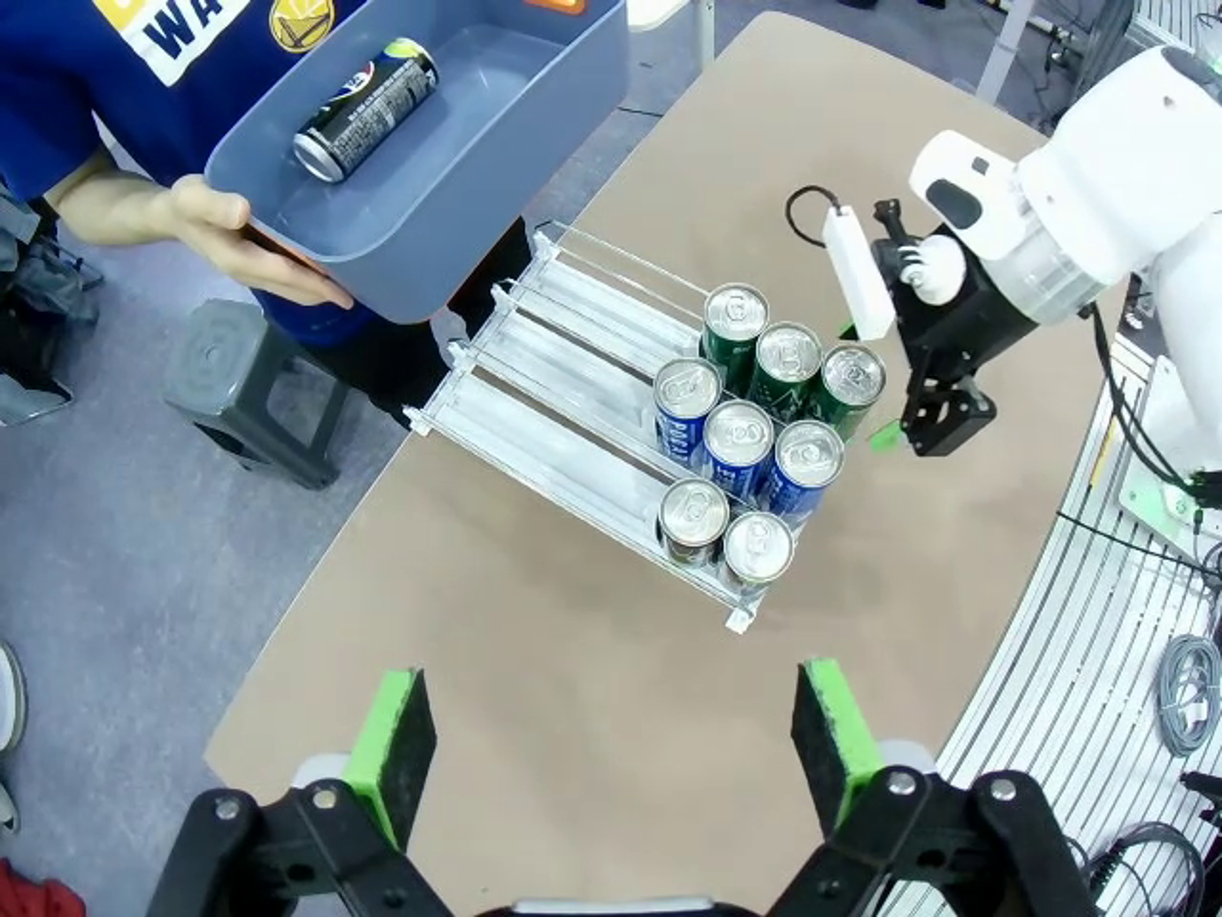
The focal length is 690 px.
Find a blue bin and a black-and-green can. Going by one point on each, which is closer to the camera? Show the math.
Blue bin: at (434, 191), depth ≈ 36.0 cm
Black-and-green can: at (736, 306), depth ≈ 52.6 cm
Depths: 36.0 < 52.6
Answer: blue bin
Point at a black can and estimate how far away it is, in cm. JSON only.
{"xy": [396, 81], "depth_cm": 43.0}
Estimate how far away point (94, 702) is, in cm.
149.2
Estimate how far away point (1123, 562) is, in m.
0.69
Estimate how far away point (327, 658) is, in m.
0.62
